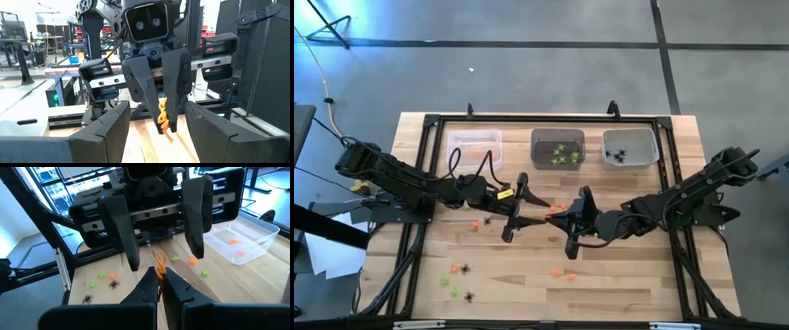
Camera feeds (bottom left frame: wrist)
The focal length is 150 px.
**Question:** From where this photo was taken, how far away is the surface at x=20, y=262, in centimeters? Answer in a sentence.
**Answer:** From where the picture was taken, the surface at x=20, y=262 is about 231 cm away.

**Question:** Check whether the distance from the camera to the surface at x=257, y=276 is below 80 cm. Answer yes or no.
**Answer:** yes

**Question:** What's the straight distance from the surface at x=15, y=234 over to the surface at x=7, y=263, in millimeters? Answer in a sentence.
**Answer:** Going straight from the surface at x=15, y=234 to the surface at x=7, y=263 covers 3138 mm.

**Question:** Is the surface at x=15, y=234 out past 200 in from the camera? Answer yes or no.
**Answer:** no

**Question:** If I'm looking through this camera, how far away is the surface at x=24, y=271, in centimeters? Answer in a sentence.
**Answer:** The surface at x=24, y=271 is at a depth of 58 cm.

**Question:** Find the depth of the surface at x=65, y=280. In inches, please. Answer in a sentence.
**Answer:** The distance from the camera to the surface at x=65, y=280 is 20 in.

